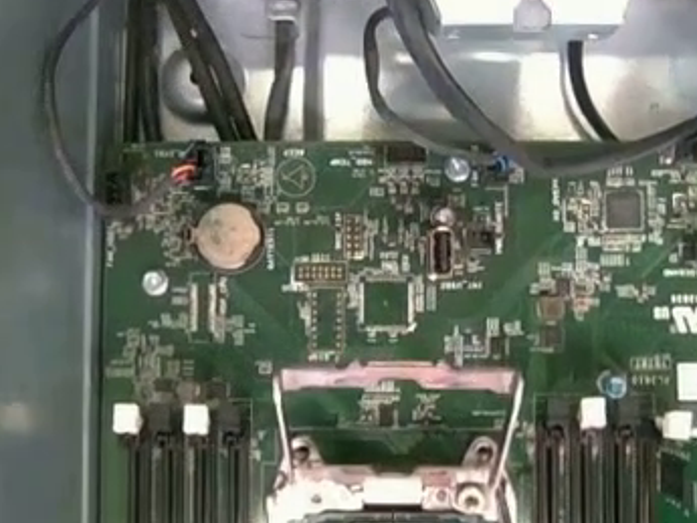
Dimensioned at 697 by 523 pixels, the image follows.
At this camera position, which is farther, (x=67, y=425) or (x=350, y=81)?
(x=350, y=81)

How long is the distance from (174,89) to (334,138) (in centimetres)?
5.6

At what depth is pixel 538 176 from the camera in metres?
0.25

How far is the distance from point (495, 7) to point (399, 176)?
0.09 metres

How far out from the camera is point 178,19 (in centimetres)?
26.1

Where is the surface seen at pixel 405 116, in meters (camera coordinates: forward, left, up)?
(0.264, -0.019, 0.048)

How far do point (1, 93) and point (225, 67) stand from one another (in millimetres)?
87

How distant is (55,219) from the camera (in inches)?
8.72

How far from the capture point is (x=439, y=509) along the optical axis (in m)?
0.24

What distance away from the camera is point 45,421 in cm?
21.6

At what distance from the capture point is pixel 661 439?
23.2 centimetres

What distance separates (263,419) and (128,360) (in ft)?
0.15

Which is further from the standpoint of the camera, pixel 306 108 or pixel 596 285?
pixel 306 108

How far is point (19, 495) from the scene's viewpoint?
0.20 metres

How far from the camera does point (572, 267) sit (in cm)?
24.7

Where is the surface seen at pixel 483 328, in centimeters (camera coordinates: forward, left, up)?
(24.7, -4.2, -2.1)

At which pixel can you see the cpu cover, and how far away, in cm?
(388,402), 24.7 cm
